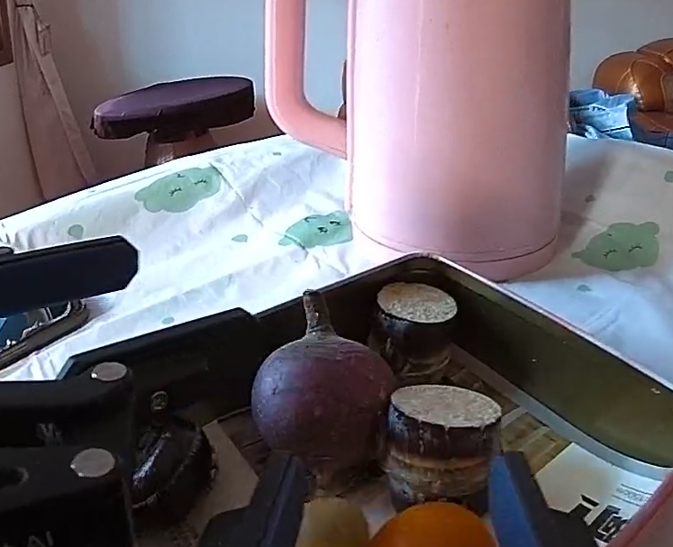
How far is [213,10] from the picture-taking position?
212.2 centimetres

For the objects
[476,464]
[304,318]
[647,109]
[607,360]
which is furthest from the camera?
[647,109]

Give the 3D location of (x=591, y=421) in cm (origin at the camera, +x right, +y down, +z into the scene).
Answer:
(9.9, 5.7, 19.3)

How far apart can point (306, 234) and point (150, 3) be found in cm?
218.3

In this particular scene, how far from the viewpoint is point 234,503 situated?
182 mm

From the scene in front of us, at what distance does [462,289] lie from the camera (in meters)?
0.237

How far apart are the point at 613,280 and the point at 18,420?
309 millimetres

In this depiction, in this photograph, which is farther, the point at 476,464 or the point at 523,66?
the point at 523,66

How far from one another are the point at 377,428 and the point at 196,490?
0.063 meters

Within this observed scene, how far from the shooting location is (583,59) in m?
2.327

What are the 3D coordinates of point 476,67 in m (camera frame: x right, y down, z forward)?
(0.068, -0.106, 0.262)

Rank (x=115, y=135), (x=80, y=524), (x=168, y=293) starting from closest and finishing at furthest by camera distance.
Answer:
(x=80, y=524) < (x=168, y=293) < (x=115, y=135)

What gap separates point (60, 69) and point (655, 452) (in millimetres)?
2576

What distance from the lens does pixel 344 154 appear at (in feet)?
1.165

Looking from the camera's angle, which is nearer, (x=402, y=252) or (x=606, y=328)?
(x=606, y=328)

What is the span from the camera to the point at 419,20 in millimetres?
262

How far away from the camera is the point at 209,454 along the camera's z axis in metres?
0.175

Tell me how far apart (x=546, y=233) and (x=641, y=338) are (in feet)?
0.307

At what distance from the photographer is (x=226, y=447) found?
0.673ft

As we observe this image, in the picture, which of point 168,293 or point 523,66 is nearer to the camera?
point 523,66

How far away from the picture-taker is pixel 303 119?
0.351 metres

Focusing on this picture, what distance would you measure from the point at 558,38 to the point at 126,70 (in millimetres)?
2318

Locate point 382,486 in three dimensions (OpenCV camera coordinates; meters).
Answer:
(0.015, 0.075, 0.185)
